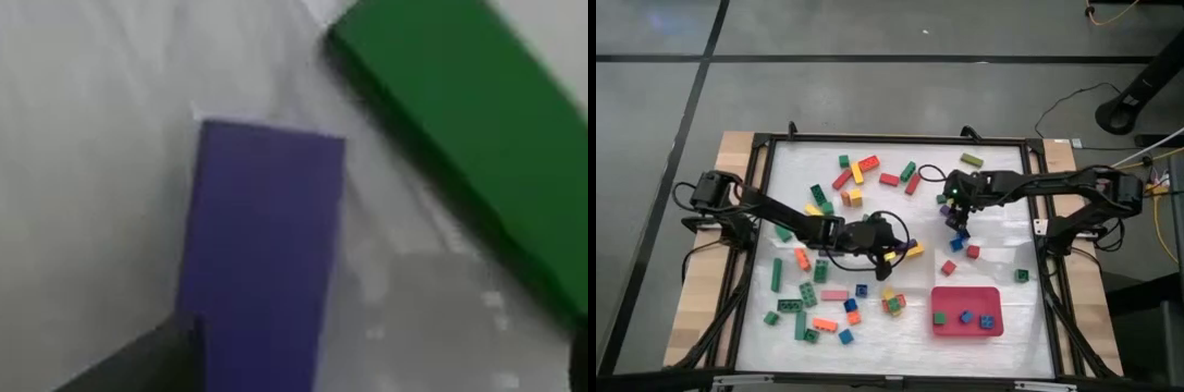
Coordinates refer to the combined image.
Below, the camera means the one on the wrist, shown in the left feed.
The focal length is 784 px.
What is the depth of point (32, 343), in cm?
14.3
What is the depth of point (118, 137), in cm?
14.4
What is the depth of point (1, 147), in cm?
14.2
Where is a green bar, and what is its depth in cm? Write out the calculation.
Location: (515, 166)
Opposite edges: (462, 202), (575, 106)
Size in pixels = sqrt((575 - 462)^2 + (202 - 106)^2) = 148 px
Physical size: about 2.5 cm
Distance from the camera = focal length * physical size / size in pixels = 784 * 2.5 / 148 = 13.2 cm
